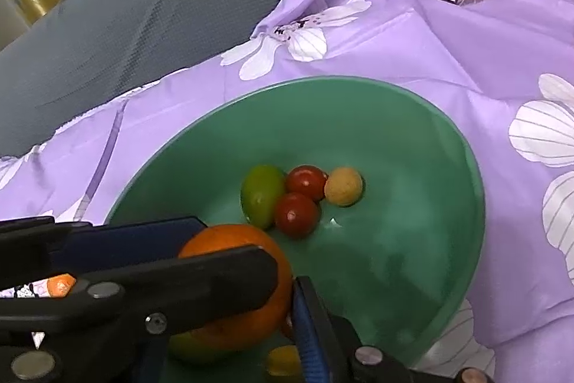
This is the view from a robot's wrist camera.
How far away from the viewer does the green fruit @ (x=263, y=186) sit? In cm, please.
25.0 cm.
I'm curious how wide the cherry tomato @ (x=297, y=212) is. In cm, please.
Best guess: 2.9 cm.
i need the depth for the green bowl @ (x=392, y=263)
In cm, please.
It's about 19.8 cm away.
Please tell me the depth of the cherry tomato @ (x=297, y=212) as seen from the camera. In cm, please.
I'd estimate 23.2 cm.
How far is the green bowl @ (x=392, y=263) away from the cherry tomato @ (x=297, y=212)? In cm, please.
That's roughly 6.9 cm.
